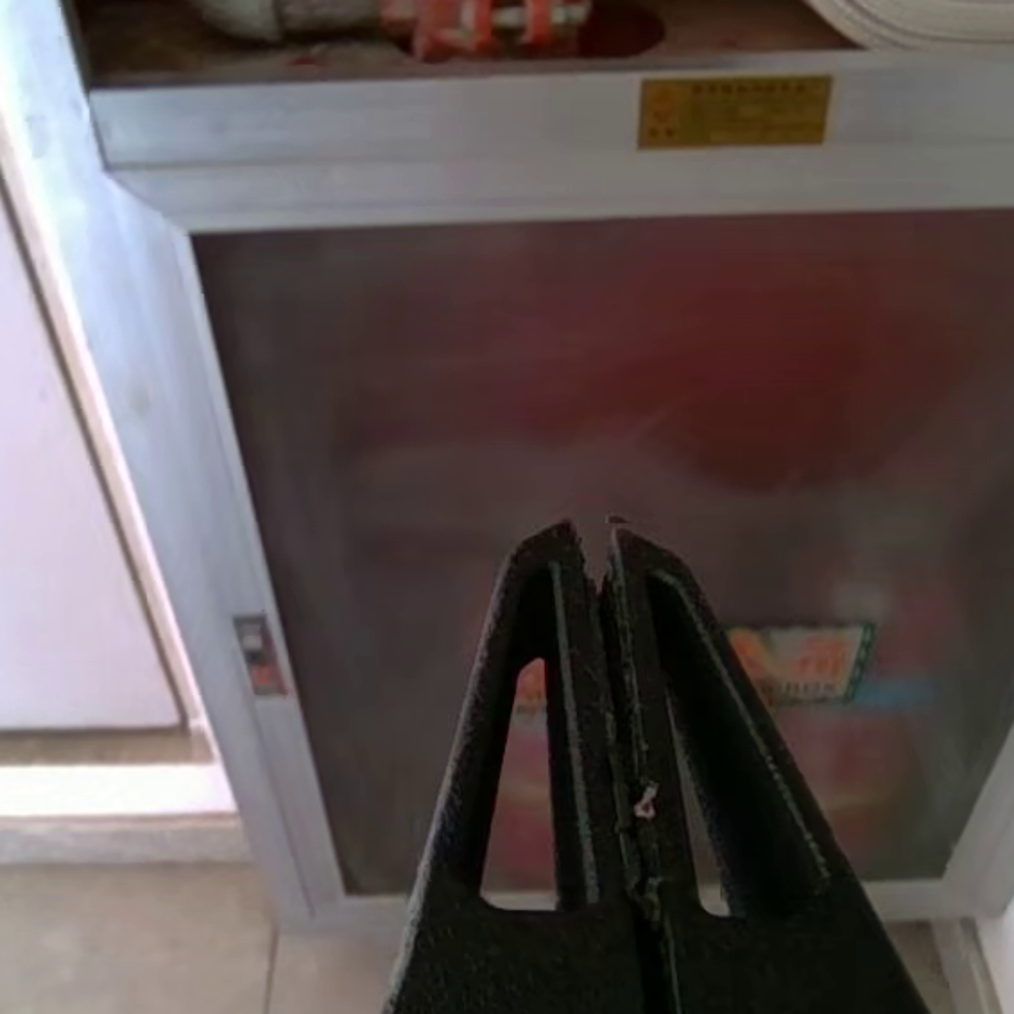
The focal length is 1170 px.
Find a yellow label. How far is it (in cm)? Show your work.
Pixel: (756, 108)
Edge pixels: (639, 114), (826, 110)
Size in pixels = sqrt((826 - 639)^2 + (114 - 110)^2) = 187 px
Real size: about 9.0 cm
Depth = focal length * real size / size in pixels = 1170 * 9.0 / 187 = 56.3 cm
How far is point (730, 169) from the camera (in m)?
0.58
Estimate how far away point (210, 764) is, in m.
1.25
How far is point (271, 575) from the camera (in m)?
0.79
